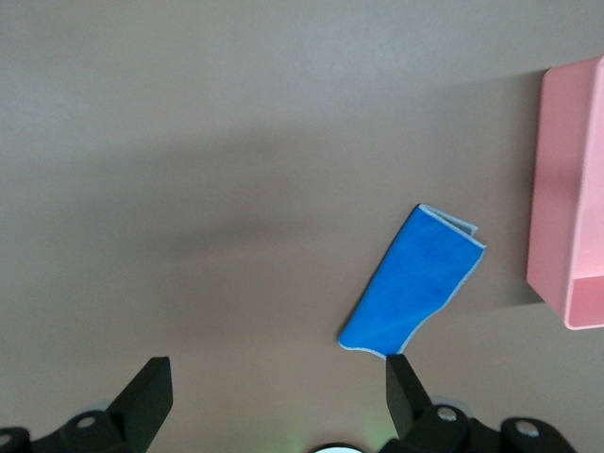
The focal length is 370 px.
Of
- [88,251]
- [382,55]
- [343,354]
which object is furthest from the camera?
[343,354]

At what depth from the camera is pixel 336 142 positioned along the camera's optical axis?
18.55 inches

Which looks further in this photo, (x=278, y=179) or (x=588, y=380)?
(x=588, y=380)

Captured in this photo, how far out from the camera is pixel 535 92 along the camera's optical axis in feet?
1.473

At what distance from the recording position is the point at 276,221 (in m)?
0.508

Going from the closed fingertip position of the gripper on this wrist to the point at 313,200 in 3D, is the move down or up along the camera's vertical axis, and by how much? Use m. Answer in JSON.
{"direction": "up", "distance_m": 0.097}

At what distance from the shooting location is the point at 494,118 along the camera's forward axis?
460 mm

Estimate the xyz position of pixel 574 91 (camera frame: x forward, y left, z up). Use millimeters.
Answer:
(388, -290, 147)

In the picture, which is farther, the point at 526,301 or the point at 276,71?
the point at 526,301

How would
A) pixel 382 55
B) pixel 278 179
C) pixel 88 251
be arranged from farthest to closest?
pixel 88 251, pixel 278 179, pixel 382 55

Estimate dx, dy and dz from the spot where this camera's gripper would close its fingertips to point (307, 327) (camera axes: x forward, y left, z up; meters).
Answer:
(0.406, -0.015, -0.096)

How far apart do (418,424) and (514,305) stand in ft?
1.784

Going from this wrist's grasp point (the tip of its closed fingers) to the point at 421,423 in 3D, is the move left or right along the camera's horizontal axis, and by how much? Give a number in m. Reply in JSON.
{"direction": "right", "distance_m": 0.044}

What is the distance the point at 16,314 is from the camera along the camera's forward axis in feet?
1.838

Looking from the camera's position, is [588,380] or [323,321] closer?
[323,321]

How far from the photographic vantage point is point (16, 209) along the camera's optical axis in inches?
19.75

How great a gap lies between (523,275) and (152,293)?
0.555 meters

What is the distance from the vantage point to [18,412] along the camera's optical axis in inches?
24.76

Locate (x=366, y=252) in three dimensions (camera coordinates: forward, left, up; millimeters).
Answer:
(526, -90, -35)

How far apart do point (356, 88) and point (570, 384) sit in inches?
23.82

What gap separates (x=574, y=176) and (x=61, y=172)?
630mm

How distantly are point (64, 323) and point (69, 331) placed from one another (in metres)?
0.016

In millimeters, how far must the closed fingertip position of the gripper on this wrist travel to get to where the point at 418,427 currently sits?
77

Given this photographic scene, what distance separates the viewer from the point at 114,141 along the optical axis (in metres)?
0.470

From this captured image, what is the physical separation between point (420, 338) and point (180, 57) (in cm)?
52.5

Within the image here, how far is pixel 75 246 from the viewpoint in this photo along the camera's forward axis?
521mm

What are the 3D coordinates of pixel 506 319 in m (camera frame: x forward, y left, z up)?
(0.566, -0.315, -0.143)
